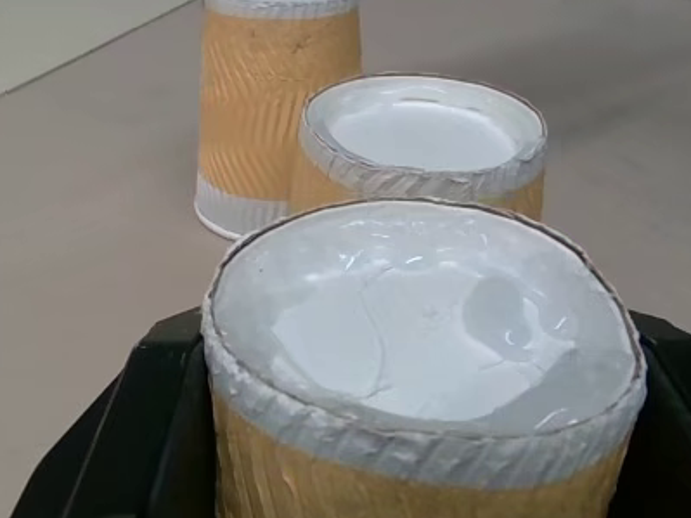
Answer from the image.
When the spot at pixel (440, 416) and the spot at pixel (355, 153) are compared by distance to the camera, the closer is the spot at pixel (440, 416).
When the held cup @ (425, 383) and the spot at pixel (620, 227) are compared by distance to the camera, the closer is the held cup @ (425, 383).
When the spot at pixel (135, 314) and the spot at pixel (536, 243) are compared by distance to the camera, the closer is the spot at pixel (536, 243).
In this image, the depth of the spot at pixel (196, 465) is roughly 7.1 centimeters.
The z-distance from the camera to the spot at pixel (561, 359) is 7.7 centimeters.
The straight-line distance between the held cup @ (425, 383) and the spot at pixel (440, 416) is 0.6 centimeters.
